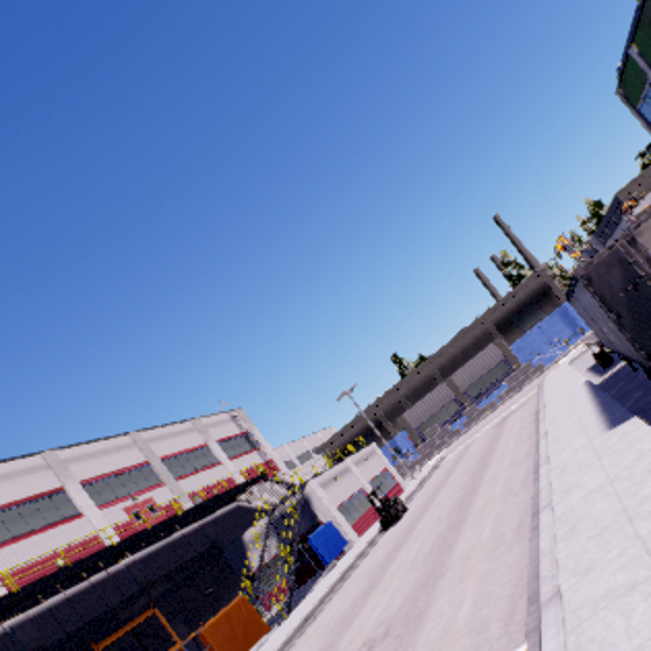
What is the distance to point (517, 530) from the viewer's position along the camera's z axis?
46.2ft

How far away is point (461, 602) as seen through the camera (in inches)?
475

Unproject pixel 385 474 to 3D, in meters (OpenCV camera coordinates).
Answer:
(5.41, 12.96, 55.38)

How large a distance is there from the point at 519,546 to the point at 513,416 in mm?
34616

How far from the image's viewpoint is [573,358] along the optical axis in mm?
52718

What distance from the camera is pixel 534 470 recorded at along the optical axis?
19100mm

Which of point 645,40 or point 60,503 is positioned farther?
point 645,40

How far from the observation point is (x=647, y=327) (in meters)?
13.8

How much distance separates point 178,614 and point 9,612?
10066mm

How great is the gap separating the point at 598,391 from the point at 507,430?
16.2 m

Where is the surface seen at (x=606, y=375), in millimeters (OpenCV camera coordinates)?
(13679, 2472, 30262)

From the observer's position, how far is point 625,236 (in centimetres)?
1420

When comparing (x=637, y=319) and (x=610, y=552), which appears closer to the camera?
(x=610, y=552)

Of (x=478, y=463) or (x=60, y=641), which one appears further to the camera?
(x=478, y=463)

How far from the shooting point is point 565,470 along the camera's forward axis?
48.5ft

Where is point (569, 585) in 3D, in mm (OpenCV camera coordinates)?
(3220, 3439, 8026)

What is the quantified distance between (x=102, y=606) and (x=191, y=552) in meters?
8.64

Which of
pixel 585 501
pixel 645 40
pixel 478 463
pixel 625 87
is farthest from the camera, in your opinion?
pixel 625 87

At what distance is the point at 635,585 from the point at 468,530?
12268 mm

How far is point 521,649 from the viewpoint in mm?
7992

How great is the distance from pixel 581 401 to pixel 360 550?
14875mm

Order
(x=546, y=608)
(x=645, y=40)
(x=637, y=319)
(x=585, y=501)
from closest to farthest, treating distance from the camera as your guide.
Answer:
1. (x=546, y=608)
2. (x=585, y=501)
3. (x=637, y=319)
4. (x=645, y=40)

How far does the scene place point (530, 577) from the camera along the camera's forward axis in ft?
33.4
